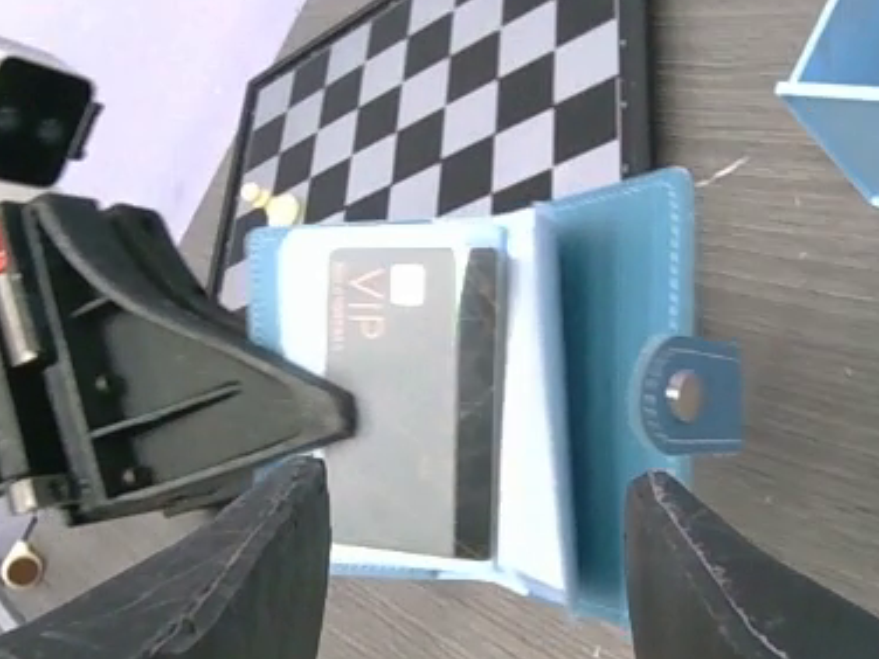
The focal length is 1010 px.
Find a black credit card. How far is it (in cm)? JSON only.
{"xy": [417, 309], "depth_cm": 28.2}
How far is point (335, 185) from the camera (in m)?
0.575
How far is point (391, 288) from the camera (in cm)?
28.3
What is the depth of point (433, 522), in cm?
28.1
